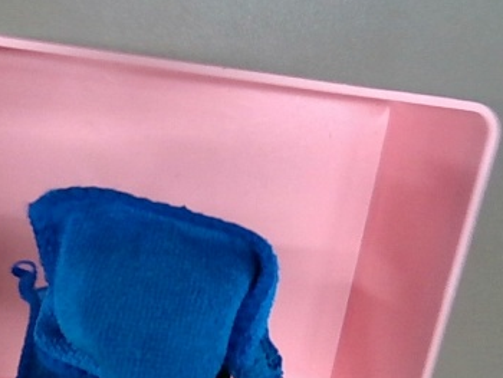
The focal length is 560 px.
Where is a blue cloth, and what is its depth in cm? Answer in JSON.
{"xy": [158, 296], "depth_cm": 15.2}
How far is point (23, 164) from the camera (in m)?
0.328
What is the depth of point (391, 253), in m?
0.320
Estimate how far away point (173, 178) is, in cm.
33.8
